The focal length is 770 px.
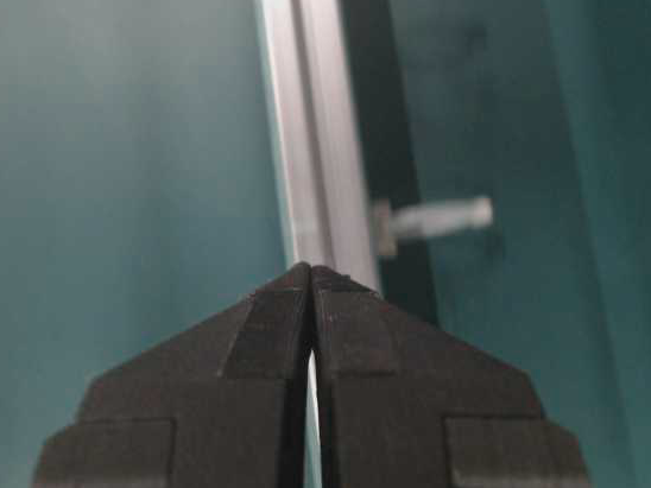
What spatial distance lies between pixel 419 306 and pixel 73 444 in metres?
0.26

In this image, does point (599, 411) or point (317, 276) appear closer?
point (317, 276)

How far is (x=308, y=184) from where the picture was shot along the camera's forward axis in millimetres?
291

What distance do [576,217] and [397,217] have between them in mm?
74

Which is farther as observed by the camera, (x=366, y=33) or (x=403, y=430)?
(x=366, y=33)

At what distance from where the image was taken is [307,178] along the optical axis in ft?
0.96

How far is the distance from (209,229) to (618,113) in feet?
0.59

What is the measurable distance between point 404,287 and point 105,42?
179 mm

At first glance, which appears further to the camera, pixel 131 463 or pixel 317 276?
pixel 317 276

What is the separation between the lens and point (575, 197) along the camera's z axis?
32.4cm

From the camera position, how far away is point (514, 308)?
0.32 metres

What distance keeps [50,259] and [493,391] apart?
0.973ft

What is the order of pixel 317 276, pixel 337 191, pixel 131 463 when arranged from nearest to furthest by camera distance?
1. pixel 131 463
2. pixel 317 276
3. pixel 337 191

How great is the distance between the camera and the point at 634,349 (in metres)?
0.31

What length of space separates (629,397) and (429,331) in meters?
0.23

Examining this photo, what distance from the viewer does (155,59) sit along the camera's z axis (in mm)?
354

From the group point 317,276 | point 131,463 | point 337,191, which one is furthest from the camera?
point 337,191

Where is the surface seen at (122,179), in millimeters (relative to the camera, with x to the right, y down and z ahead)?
(-92, -29, 347)

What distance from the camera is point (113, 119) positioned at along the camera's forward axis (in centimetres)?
35.2

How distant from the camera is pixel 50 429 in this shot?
1.101ft

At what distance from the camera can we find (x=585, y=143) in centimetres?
32.7

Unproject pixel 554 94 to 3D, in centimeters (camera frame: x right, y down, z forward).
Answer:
(9.7, -6.4, 33.2)

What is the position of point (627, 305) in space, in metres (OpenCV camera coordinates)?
(0.122, 0.025, 0.315)
